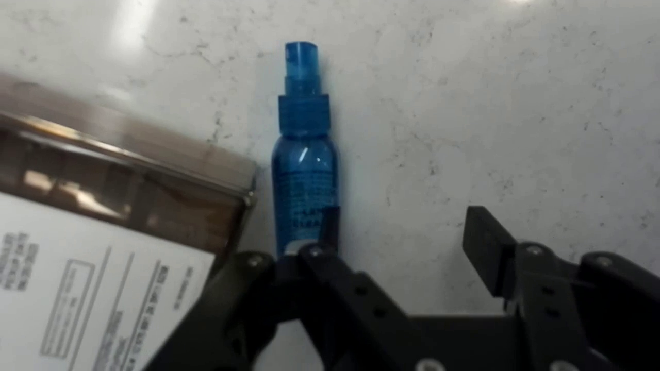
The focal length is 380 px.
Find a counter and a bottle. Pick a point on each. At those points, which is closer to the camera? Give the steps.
Counter: at (515, 129), depth ≈ 20.5 cm
Bottle: at (305, 170), depth ≈ 16.5 cm
Comparison: 16.5 < 20.5
Closer to the camera: bottle
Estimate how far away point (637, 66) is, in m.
0.206
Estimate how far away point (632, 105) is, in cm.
21.2
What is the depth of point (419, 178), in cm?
20.3
